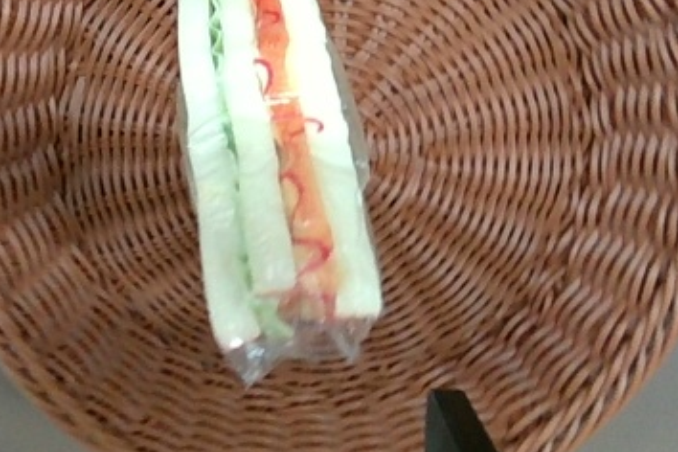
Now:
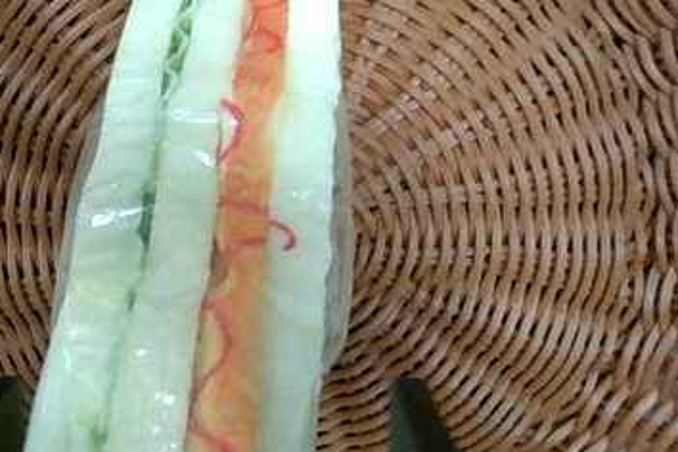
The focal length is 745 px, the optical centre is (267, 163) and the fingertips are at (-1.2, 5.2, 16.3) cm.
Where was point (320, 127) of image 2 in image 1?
[320, 56]
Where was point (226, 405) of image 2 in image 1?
[309, 221]
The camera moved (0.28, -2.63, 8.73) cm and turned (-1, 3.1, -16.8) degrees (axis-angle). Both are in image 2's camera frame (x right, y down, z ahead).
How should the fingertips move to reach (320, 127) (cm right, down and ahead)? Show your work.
In image 1: (320, 56)
Lens distortion: small
With the camera's turn undone = (320, 56) rotated by (1, -3.1, 16.8) degrees = (311, 57)
Shift in y = 57 - 127 = -70 px
Pixels from centre = 57 - 163 = -106 px
Depth = (focal length * move down - pixels from centre * move ahead) / shift = (745 * (-2.63) - (-106) * 8.73) / (-70) = (-1959.35 - (-925.38)) / (-70) = -1033.97 / (-70) = 14.8 cm
Right of the camera = (x - centre x) * depth / focal length = (320 - 267) * 14.8 / 745 = 1.1 cm
Down from the camera = (y - centre y) * depth / focal length = (127 - 163) * 14.8 / 745 = -0.7 cm
Offset = (right, down, depth) - fingertips = (1.1, -0.7, 14.8) - (-1.2, 5.2, 16.3) = (2.3, -5.9, -1.5) cm
Would closing now pinch that exact spot? no
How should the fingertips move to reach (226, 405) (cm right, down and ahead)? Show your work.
In image 1: (309, 221)
Lens distortion: small
With the camera's turn undone = (309, 221) rotated by (1, -3.1, 16.8) degrees = (253, 212)
Shift in y = 212 - 405 = -193 px
Pixels from centre = 212 - 163 = 49 px
Depth = (focal length * move down - pixels from centre * move ahead) / shift = (745 * (-2.63) - 49 * 8.73) / (-193) = (-1959.35 - 427.77) / (-193) = -2387.12 / (-193) = 12.4 cm
Right of the camera = (x - centre x) * depth / focal length = (226 - 267) * 12.4 / 745 = -0.7 cm
Down from the camera = (y - centre y) * depth / focal length = (405 - 163) * 12.4 / 745 = 4.0 cm
Offset = (right, down, depth) - fingertips = (-0.7, 4.0, 12.4) - (-1.2, 5.2, 16.3) = (0.5, -1.2, -3.9) cm
Would closing now pinch that exact spot? no
